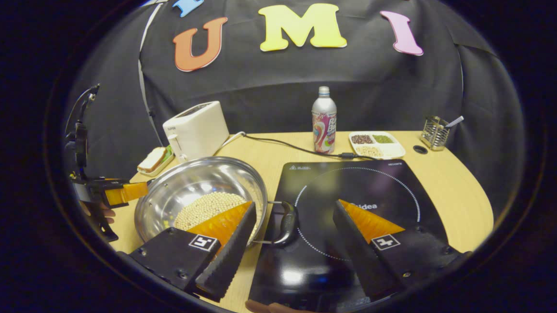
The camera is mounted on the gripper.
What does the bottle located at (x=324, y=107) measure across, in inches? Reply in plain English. A gripper closing on the bottle located at (x=324, y=107) needs an opening of about 2.4 in.
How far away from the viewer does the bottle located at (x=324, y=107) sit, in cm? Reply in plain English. The bottle located at (x=324, y=107) sits 37.1 cm from the camera.
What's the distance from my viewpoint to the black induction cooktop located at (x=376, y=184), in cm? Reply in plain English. The camera sees the black induction cooktop located at (x=376, y=184) at a depth of 24.4 cm.
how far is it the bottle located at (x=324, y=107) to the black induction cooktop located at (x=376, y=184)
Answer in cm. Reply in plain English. The real-world distance between the bottle located at (x=324, y=107) and the black induction cooktop located at (x=376, y=184) is approximately 23.8 cm.
